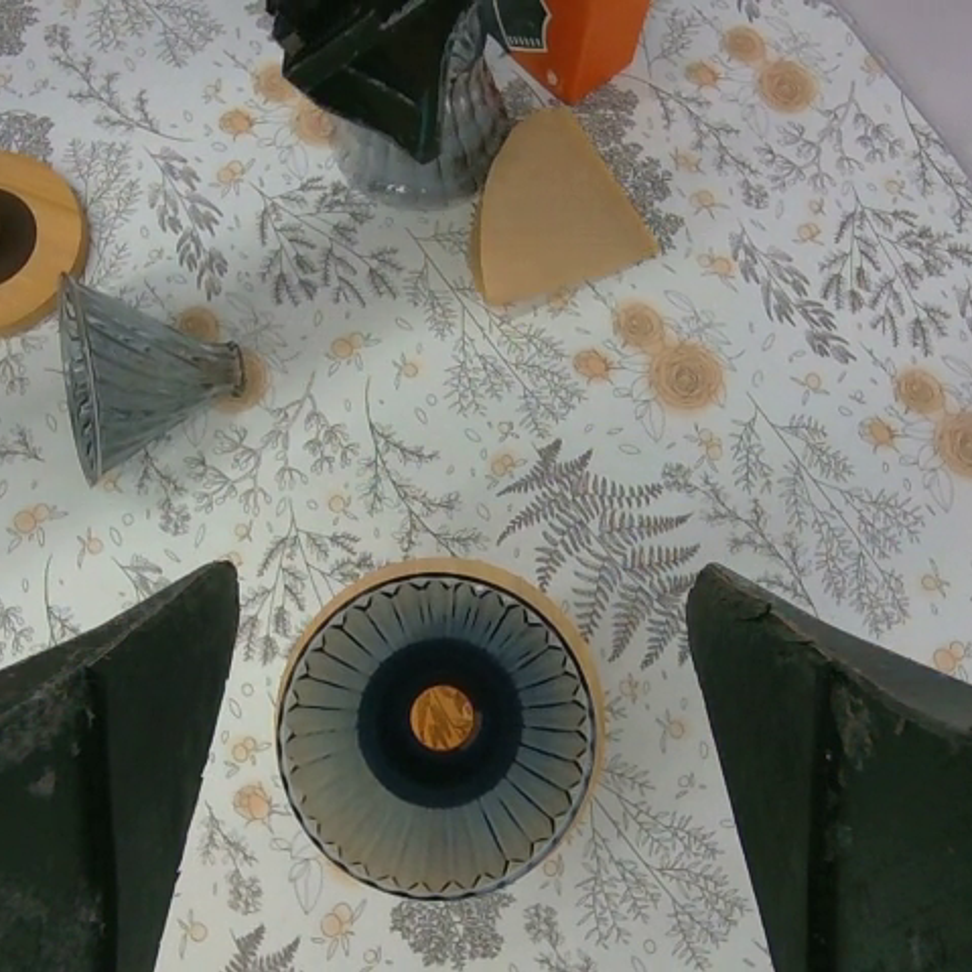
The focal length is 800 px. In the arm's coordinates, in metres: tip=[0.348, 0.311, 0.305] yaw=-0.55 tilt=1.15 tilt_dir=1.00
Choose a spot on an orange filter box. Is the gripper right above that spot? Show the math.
Orange filter box: at (581, 41)
Where the gripper would land: (444, 644)
Gap right in the image ≈ 0.082 m
Gap up in the image ≈ 0.350 m
Image right, in the arm's axes = (cos(yaw), sin(yaw)) = (cos(-0.55), sin(-0.55)) = (0.853, -0.523)
Image up, in the arm's axes = (-sin(yaw), cos(yaw)) = (0.523, 0.853)
Move = gap right · image right + gap up · image up = 0.082 · (0.853, -0.523) + 0.350 · (0.523, 0.853) = (0.253, 0.256) m
Target = tip + move = (0.348, 0.311) + (0.253, 0.256) = (0.601, 0.567) m
Length of the move = √(0.253² + 0.256²) = 0.360 m
Lined up (within 0.02 m)? 0.360 ≥ 0.02, so no
